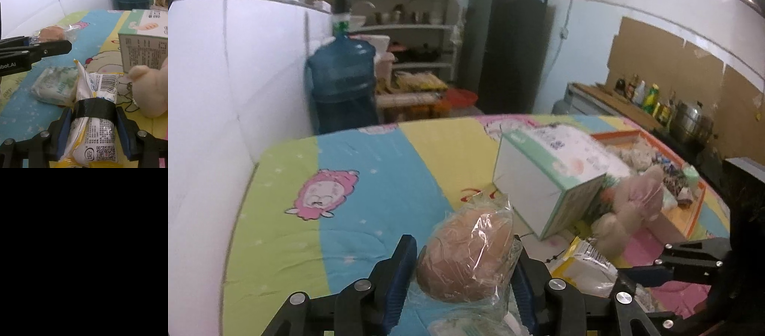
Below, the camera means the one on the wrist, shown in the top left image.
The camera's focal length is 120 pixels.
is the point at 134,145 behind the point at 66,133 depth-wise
No.

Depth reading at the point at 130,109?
13.6 cm.

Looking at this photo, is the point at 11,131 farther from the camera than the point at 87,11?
No.

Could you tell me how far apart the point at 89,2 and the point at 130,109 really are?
62.8 cm.

